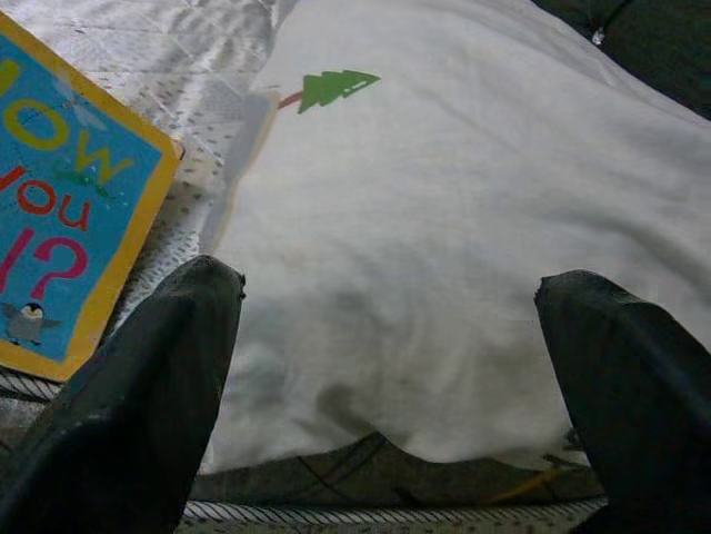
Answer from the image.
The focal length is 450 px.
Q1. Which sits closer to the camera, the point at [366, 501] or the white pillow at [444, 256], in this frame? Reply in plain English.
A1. The closer one is the white pillow at [444, 256].

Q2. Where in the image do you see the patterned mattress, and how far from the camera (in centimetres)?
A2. [179, 50], 54 cm

